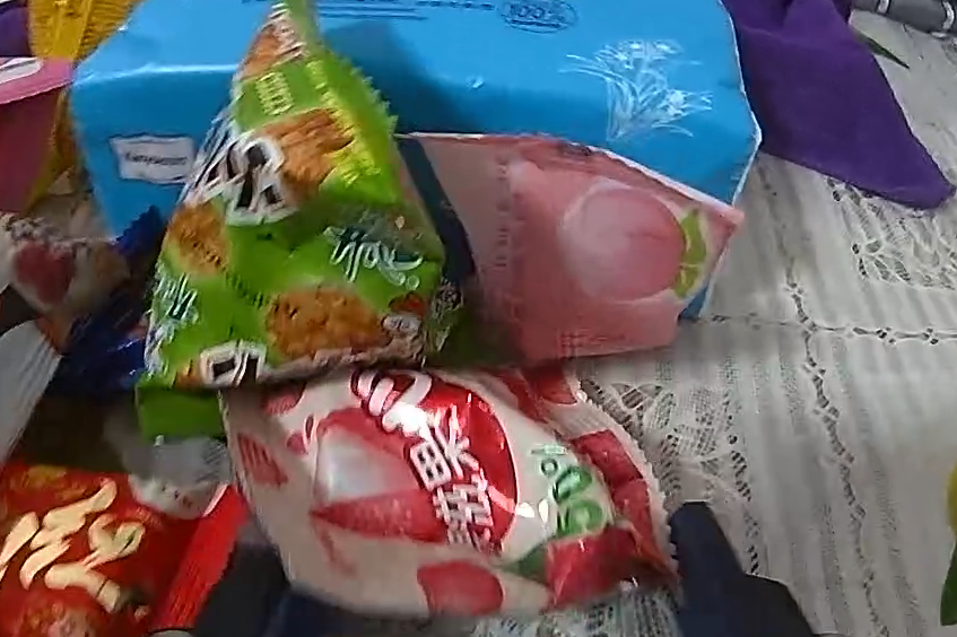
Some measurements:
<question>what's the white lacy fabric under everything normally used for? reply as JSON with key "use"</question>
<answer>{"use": "covering and decorating a table"}</answer>
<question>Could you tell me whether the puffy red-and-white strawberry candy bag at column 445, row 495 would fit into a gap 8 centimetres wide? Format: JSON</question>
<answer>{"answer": true}</answer>
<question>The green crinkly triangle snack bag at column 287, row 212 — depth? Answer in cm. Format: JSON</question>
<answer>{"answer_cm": 9.4}</answer>
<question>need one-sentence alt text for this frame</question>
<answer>A gripper's dark fingers reach in near a pile of colorful packages on white lace fabric.</answer>
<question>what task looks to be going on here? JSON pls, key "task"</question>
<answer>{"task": "picking up or handling a packaged item from a cluttered surface"}</answer>
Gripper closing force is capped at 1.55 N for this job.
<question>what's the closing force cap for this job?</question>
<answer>The closing force is capped at 1.55 N.</answer>
